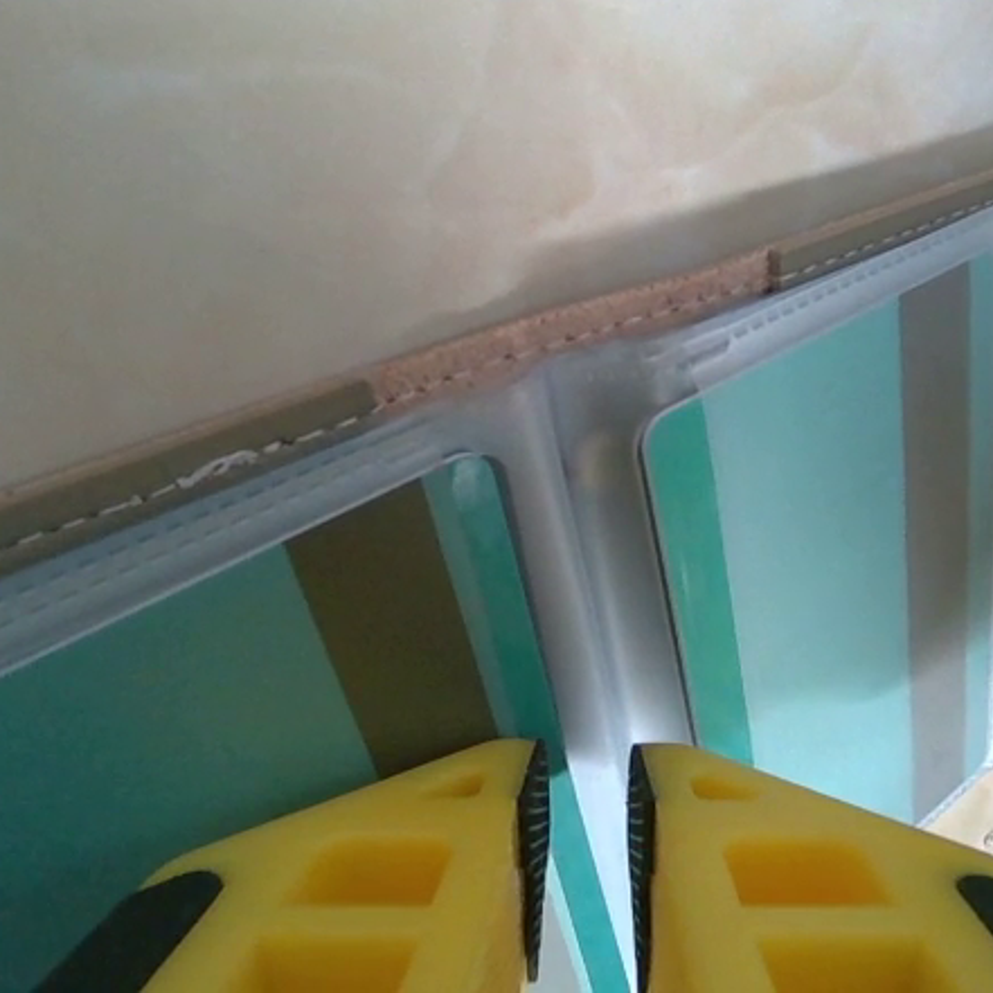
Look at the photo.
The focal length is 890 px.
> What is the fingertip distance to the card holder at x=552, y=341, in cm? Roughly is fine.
roughly 5 cm
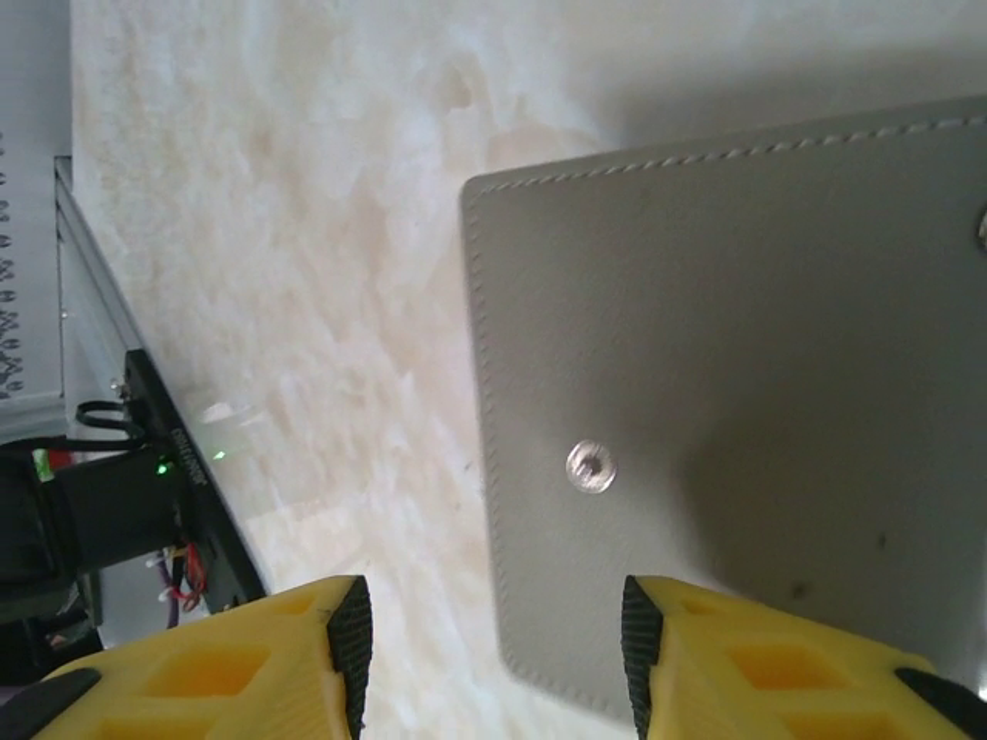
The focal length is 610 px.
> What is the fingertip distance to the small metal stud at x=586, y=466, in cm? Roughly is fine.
roughly 3 cm
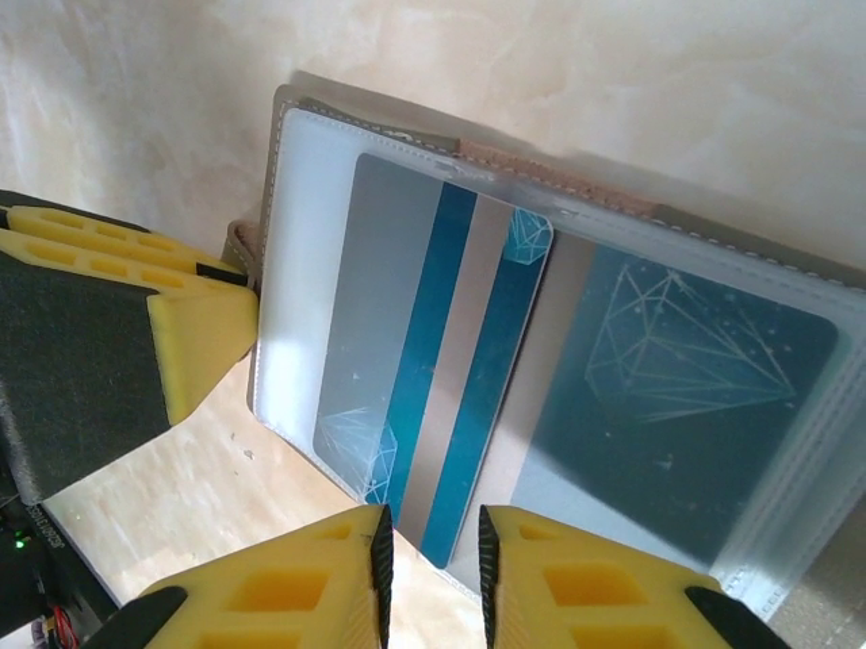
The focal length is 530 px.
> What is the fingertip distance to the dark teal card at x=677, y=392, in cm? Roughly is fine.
roughly 5 cm
